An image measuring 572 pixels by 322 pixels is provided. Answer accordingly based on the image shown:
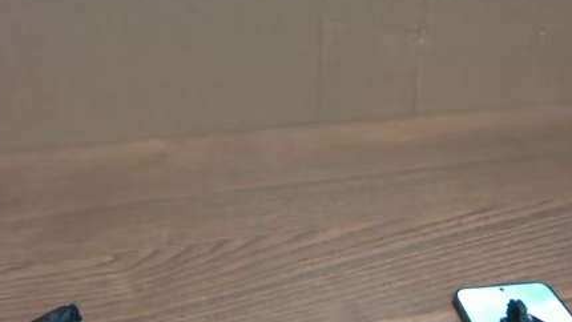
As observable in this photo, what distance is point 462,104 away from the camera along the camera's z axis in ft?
2.189

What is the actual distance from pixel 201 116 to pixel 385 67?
27.1 centimetres

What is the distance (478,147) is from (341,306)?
1.113ft

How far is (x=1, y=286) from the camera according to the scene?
356 mm

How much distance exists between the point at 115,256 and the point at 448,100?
51.9cm

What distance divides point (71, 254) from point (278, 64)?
1.159 ft

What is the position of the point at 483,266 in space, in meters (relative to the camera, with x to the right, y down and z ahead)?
(0.167, 0.089, 0.355)

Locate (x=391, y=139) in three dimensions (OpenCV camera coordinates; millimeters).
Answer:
(145, -30, 591)

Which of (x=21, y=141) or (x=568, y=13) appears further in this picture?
(x=568, y=13)

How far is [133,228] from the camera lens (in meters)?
0.425

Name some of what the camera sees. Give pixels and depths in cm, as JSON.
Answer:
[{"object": "brown board", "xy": [139, 47], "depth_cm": 56.5}]

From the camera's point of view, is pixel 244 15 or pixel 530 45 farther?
pixel 530 45

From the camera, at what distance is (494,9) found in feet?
2.013

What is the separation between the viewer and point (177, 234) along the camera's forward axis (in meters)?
0.413

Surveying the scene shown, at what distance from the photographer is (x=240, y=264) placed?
0.371 metres

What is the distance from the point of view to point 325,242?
39.1 cm

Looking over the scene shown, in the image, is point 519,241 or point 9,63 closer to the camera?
point 519,241

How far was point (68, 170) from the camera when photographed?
1.769 feet
